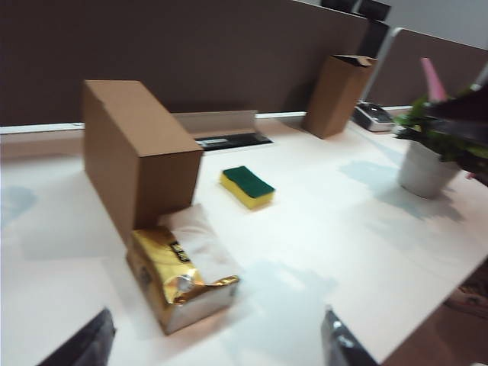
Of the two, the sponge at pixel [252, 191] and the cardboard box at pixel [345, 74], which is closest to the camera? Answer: That would be the sponge.
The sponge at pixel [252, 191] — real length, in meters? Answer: Best guess, 0.112 meters.
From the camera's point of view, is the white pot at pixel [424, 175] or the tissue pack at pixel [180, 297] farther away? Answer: The more distant is the white pot.
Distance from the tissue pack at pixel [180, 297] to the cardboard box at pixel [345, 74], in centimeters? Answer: Just about 82.8 centimeters.
